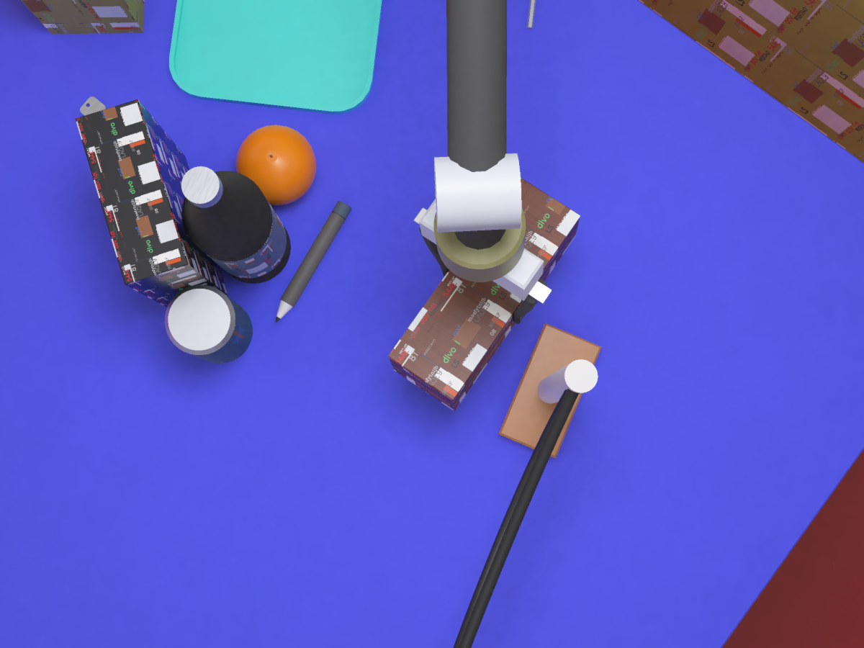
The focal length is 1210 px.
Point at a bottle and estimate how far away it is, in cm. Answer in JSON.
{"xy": [234, 225], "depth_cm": 103.7}
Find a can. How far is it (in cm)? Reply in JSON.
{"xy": [208, 324], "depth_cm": 112.8}
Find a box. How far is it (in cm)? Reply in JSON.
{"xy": [145, 201], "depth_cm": 104.9}
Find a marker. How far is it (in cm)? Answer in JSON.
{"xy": [313, 258], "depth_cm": 124.1}
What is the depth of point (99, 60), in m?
1.28
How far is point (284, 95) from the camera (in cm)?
127.2
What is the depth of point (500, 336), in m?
1.12
